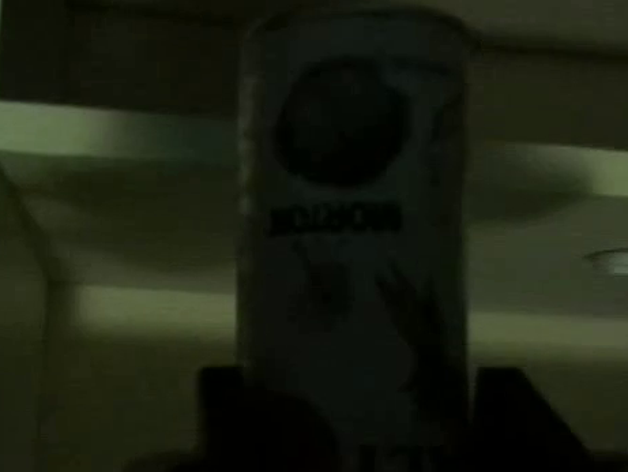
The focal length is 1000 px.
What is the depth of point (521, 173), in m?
0.27
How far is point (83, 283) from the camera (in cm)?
60.9
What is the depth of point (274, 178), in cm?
16.4
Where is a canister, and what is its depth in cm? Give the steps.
Pixel: (354, 289)
Edges: (236, 287), (465, 287)
Size in the image = 465 - 236 = 229 px
True size ≈ 3.7 cm
Distance from the camera = focal length · true size / size in the image = 1000 · 3.7 / 229 = 16.2 cm
